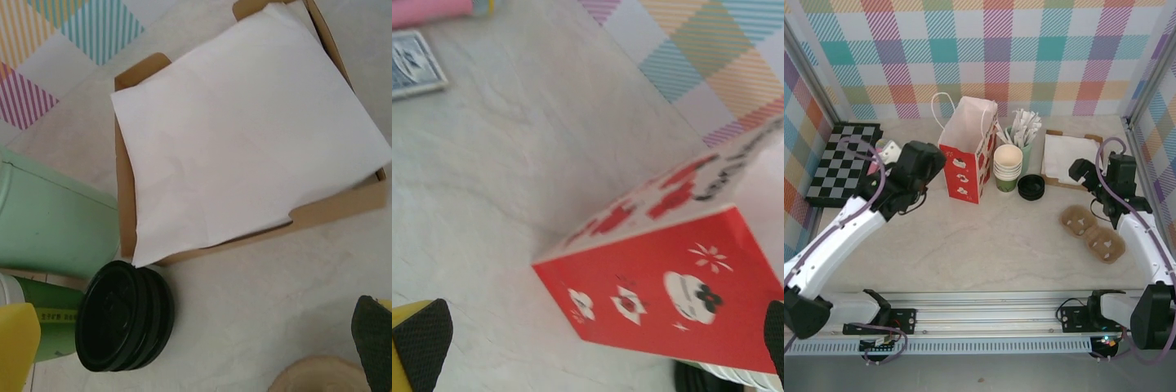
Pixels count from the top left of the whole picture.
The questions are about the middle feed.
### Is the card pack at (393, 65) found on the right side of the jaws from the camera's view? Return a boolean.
false

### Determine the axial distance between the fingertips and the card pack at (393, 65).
about 27.5cm

